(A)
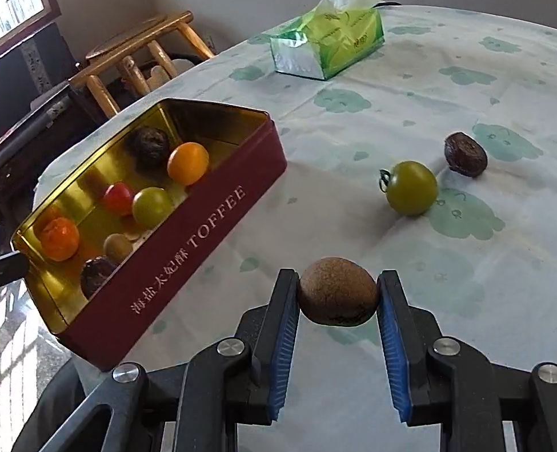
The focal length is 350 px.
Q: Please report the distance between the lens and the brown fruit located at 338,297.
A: 10.8 cm.
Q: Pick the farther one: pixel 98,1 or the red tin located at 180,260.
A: Farther: pixel 98,1
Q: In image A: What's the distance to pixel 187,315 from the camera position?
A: The depth is 22.7 cm.
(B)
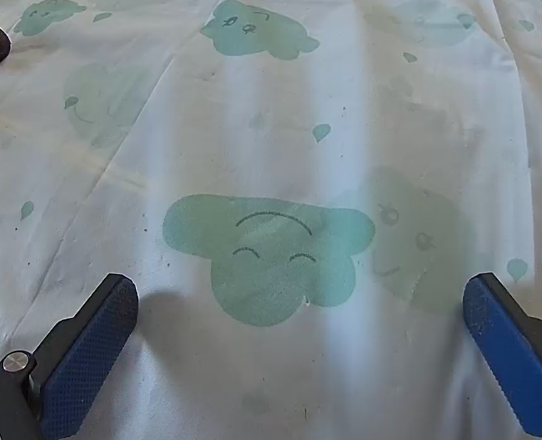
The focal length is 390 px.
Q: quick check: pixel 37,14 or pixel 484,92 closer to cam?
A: Pixel 484,92 is closest.
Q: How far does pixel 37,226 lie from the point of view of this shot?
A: It's 13.2 cm away.
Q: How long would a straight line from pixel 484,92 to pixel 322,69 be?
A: Approximately 7.6 cm.
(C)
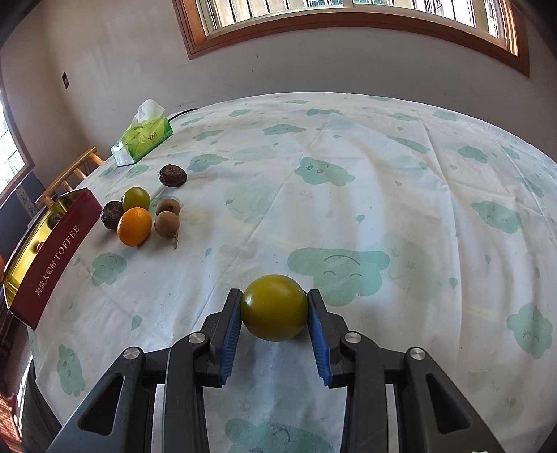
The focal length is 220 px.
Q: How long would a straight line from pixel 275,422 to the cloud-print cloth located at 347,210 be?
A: I'd say 16.1 cm.
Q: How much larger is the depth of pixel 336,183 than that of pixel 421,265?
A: Close to 7.8 cm.
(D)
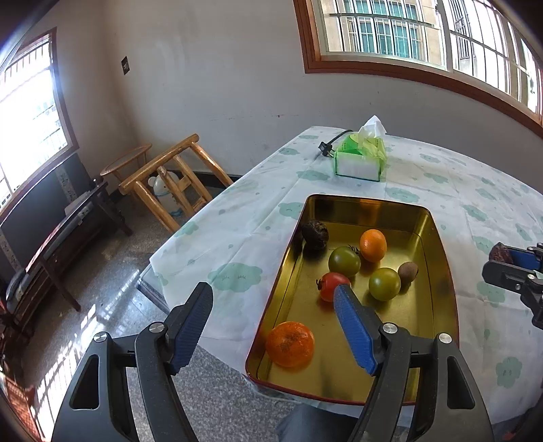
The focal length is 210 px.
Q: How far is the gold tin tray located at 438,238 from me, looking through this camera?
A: It's roughly 18.7 cm from the lens.
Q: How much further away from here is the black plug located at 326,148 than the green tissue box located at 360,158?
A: The black plug located at 326,148 sits 10.5 cm further back.
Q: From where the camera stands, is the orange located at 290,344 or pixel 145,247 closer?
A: The orange located at 290,344, I think.
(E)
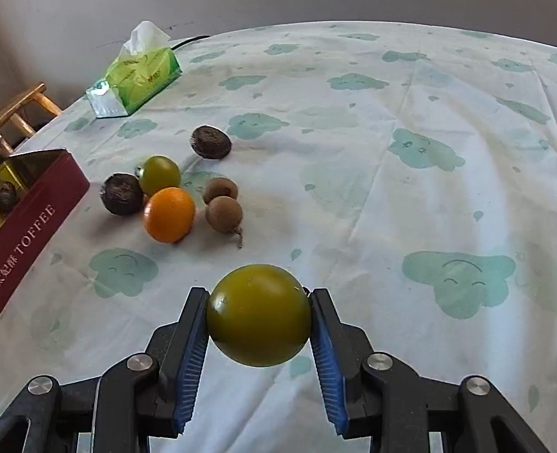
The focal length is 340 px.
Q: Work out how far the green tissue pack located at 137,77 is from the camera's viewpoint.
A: That's 42.8 cm.
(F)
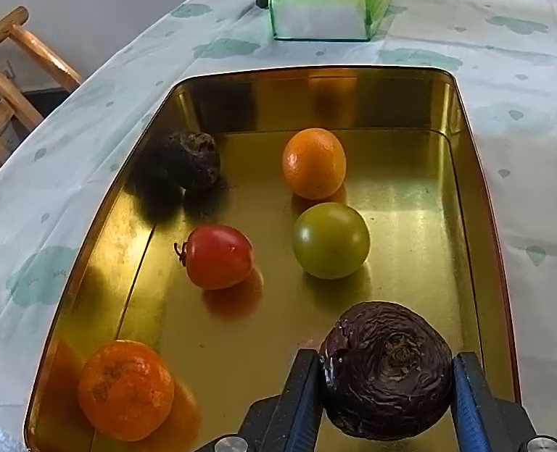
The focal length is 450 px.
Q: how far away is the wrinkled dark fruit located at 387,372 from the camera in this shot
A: 10.2 cm.
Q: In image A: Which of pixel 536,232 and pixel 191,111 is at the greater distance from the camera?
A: Pixel 191,111 is farther.
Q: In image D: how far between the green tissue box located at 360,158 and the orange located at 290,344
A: Around 34.9 cm.
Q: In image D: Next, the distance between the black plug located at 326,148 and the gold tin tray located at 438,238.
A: Roughly 35.5 cm in a straight line.
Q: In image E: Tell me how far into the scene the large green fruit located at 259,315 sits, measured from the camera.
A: Somewhere near 10.2 cm.
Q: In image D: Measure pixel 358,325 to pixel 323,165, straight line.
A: roughly 42.0 cm
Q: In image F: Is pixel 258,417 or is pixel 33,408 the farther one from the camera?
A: Pixel 33,408 is the more distant one.
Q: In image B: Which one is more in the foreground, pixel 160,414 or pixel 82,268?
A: That would be pixel 160,414.
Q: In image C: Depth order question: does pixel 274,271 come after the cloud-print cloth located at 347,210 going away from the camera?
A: nope
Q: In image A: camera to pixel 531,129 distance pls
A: 24.7 cm from the camera.
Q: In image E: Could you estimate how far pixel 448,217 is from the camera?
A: Approximately 20.2 cm.
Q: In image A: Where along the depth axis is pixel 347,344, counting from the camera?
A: Somewhere near 18.5 cm.
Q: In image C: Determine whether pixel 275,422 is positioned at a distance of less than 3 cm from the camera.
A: nope
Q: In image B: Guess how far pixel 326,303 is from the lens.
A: I'd estimate 11.3 cm.
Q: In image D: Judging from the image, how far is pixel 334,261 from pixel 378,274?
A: Best guess: 5.0 cm.
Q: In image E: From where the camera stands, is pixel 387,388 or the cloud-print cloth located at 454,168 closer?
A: Pixel 387,388 is the nearer one.
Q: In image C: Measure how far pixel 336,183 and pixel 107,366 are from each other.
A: Somewhere around 25.9 cm.
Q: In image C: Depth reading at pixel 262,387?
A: Around 9.7 cm.
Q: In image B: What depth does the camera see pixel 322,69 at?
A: Around 16.1 cm.
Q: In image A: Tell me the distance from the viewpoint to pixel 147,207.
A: Its depth is about 27.4 cm.
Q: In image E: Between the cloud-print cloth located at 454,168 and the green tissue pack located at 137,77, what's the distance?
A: Somewhere around 42.8 cm.
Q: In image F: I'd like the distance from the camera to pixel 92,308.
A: Approximately 19.3 cm.
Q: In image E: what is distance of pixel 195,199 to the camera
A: Approximately 26.9 cm.
